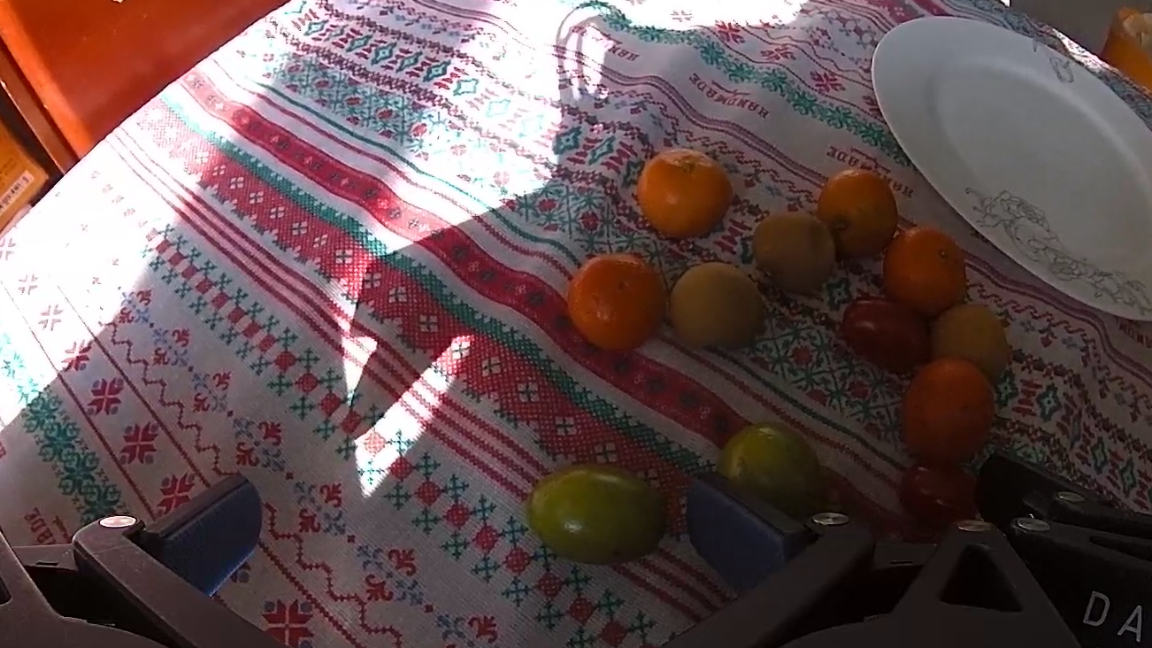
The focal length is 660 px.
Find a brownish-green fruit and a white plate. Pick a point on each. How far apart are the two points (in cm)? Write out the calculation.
Brownish-green fruit: pixel (599, 515), depth ≈ 15.7 cm
White plate: pixel (1017, 135), depth ≈ 23.2 cm
Difference in the image plane ≈ 27.0 cm
Depth difference = 23.2 − 15.7 = 7.5 cm
Total distance = √(difference in the image plane² + depth difference²) = √(27.0² + 7.5²) = 28.0 cm
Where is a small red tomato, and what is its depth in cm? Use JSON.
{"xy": [879, 331], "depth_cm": 18.2}
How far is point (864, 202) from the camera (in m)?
0.20
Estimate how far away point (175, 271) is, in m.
0.25
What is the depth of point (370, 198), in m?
0.25
